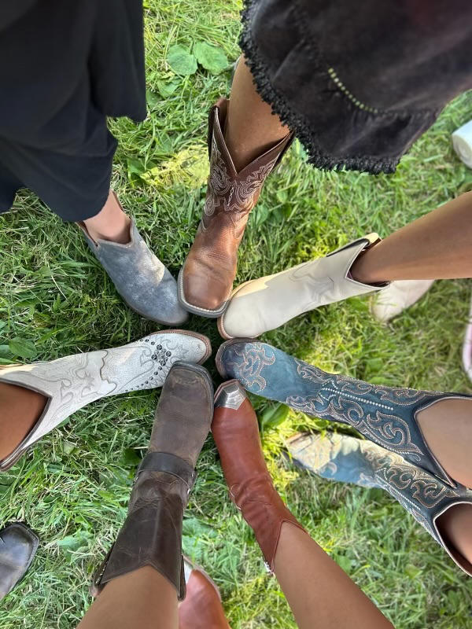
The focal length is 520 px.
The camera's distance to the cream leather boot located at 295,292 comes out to 73.1cm.
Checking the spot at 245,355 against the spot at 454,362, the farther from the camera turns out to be the spot at 454,362.
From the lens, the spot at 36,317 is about 73.3cm away.
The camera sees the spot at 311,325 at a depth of 83.3cm.
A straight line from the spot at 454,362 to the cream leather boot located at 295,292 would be 35.8cm long.
